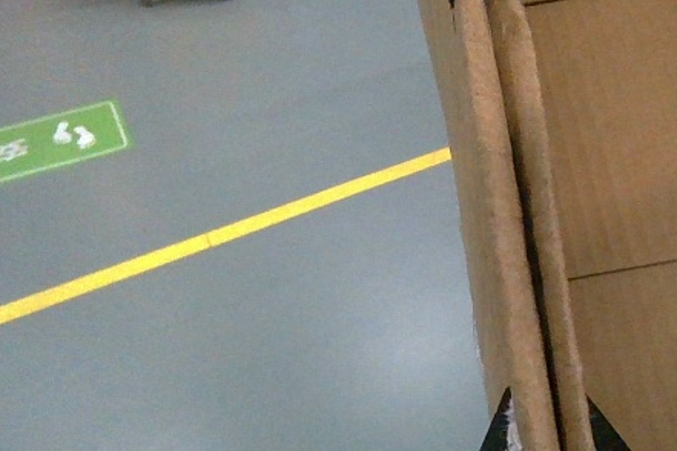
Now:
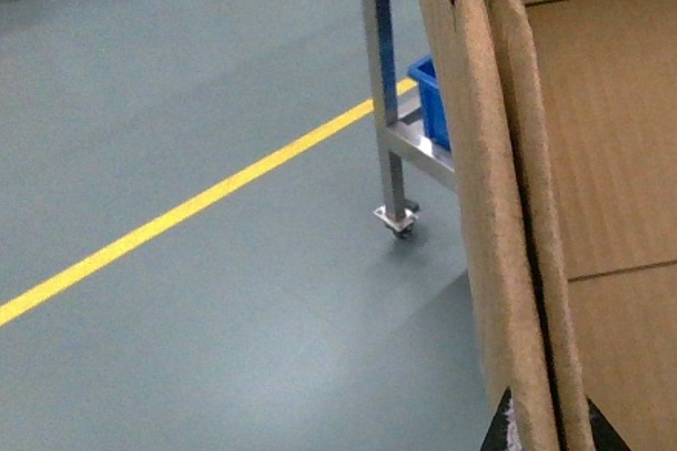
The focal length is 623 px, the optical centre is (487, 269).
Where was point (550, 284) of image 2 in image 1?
moved
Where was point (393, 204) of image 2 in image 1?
hidden
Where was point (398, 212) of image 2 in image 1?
hidden
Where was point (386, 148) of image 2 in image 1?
hidden
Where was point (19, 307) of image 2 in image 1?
[239, 232]
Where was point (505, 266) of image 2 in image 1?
moved
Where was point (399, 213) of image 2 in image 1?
hidden
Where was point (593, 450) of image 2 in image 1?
on the gripper
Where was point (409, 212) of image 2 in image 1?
hidden
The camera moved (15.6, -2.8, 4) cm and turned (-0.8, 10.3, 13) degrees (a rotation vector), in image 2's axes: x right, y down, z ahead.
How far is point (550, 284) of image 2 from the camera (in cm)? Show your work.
In image 1: it moved, so can't triangulate
Depth by eye ≈ 7.3 cm
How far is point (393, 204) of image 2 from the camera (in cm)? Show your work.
In image 1: hidden, so can't triangulate
Depth by eye ≈ 146.2 cm
